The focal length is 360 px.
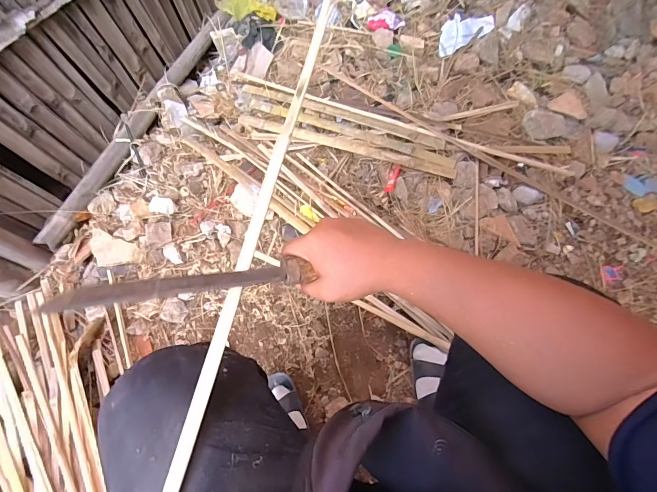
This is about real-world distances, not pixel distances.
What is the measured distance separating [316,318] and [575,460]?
0.559 meters

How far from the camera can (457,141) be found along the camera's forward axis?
87.9 cm

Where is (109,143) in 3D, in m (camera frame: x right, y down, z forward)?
(-0.540, -0.253, 0.903)

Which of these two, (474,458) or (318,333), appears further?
(318,333)

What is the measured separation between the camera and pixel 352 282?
35.9cm

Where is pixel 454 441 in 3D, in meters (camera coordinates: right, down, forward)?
(0.109, 0.170, 0.317)

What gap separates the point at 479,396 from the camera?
361mm

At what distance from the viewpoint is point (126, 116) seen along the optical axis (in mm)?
929

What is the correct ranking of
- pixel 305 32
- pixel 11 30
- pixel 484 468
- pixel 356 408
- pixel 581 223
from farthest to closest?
pixel 305 32 > pixel 581 223 > pixel 11 30 > pixel 356 408 > pixel 484 468

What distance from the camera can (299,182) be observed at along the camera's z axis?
34.01 inches

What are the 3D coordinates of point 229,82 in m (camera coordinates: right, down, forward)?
(-0.286, -0.474, 1.054)

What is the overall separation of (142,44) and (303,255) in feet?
2.915

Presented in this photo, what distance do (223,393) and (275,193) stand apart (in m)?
0.580

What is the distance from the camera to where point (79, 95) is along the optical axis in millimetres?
830

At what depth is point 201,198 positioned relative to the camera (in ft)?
2.971

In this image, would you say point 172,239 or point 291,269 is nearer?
point 291,269

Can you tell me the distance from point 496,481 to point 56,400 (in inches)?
29.92

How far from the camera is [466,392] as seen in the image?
1.222 ft

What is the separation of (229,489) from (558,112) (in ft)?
3.308

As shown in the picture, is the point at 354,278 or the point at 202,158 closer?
the point at 354,278

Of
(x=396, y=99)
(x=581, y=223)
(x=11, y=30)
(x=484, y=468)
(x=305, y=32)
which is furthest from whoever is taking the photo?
(x=305, y=32)

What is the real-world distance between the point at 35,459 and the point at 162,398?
19.72 inches

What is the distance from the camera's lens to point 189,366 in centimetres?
39.8
